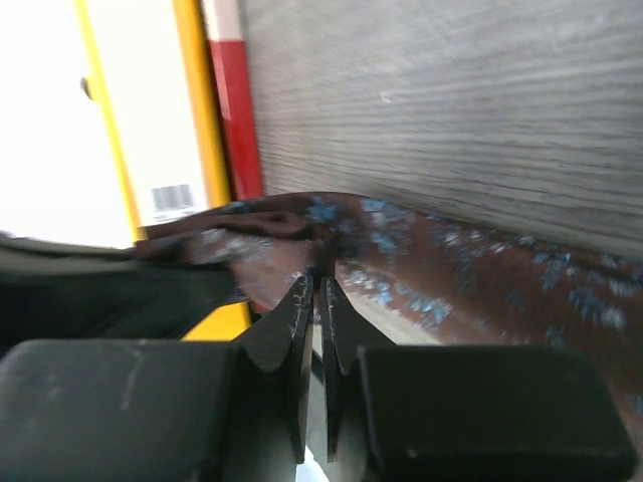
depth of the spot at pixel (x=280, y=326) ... 9 cm.
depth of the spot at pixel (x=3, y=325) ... 13 cm.
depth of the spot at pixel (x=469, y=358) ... 3 cm.
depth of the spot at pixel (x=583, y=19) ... 8 cm.
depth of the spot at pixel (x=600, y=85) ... 8 cm.
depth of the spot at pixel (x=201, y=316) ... 17 cm.
